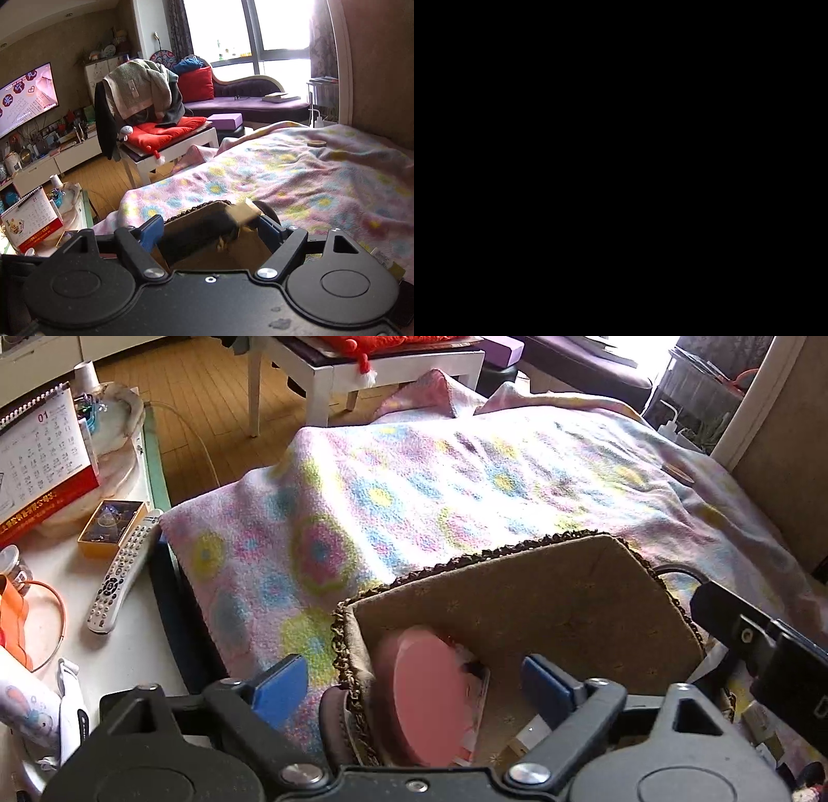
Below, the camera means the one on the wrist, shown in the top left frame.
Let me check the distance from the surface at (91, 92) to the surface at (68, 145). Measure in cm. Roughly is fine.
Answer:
around 72 centimetres
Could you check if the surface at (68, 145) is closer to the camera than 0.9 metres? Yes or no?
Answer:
no
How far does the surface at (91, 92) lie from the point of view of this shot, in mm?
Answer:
around 1943 millimetres
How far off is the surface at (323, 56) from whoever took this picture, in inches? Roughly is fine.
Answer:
around 40 inches
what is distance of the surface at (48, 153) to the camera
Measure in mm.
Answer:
around 1756 millimetres
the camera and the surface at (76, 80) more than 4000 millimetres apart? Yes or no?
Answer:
no
